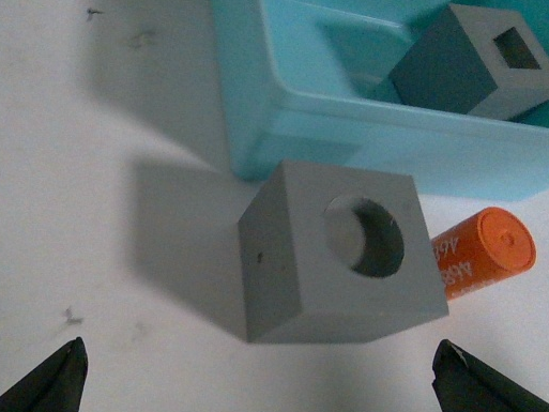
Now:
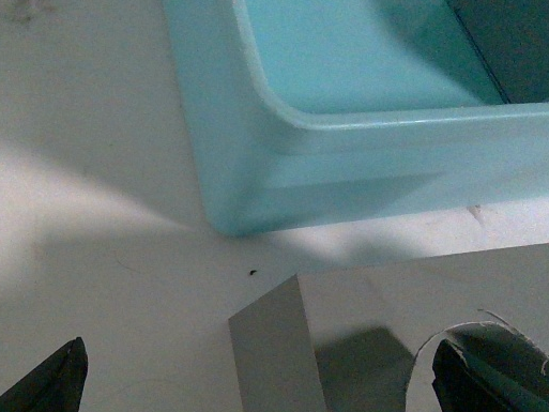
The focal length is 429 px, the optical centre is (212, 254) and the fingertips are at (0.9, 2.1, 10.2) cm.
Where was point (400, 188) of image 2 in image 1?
[339, 157]
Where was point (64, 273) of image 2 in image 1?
[146, 182]
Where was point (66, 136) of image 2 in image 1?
[154, 110]
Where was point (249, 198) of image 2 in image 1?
[260, 142]
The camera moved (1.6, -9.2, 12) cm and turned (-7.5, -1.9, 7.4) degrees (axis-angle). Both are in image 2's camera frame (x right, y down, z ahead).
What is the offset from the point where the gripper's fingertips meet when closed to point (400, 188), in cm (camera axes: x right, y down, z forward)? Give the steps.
In image 1: (339, 157)
Lens distortion: small
With the camera's turn undone = (339, 157) rotated by (7.5, 1.9, -7.4) degrees = (342, 77)
Shift in y = 77 - 188 = -111 px
Pixels from centre = 77 - 254 = -177 px
Depth = (focal length * move down - pixels from centre * move ahead) / shift = (429 * (-9.2) - (-177) * 12) / (-111) = (-3946.8 - (-2124)) / (-111) = -1822.8 / (-111) = 16.4 cm
Right of the camera = (x - centre x) * depth / focal length = (400 - 212) * 16.4 / 429 = 7.2 cm
Down from the camera = (y - centre y) * depth / focal length = (188 - 254) * 16.4 / 429 = -2.5 cm
Offset = (right, down, depth) - fingertips = (7.2, -2.5, 16.4) - (0.9, 2.1, 10.2) = (6.3, -4.6, 6.2) cm
Between the fingers? no
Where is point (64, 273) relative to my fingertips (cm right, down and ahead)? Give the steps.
In image 1: (146, 182)
Lens distortion: small
With the camera's turn undone = (146, 182) rotated by (7.5, 1.9, -7.4) degrees = (146, 132)
Shift in y = 132 - 273 = -141 px
Pixels from centre = 132 - 254 = -122 px
Depth = (focal length * move down - pixels from centre * move ahead) / shift = (429 * (-9.2) - (-122) * 12) / (-141) = (-3946.8 - (-1464)) / (-141) = -2482.8 / (-141) = 17.6 cm
Right of the camera = (x - centre x) * depth / focal length = (64 - 212) * 17.6 / 429 = -6.1 cm
Down from the camera = (y - centre y) * depth / focal length = (273 - 254) * 17.6 / 429 = 0.8 cm
Offset = (right, down, depth) - fingertips = (-6.1, 0.8, 17.6) - (0.9, 2.1, 10.2) = (-7.0, -1.3, 7.4) cm
Between the fingers? no
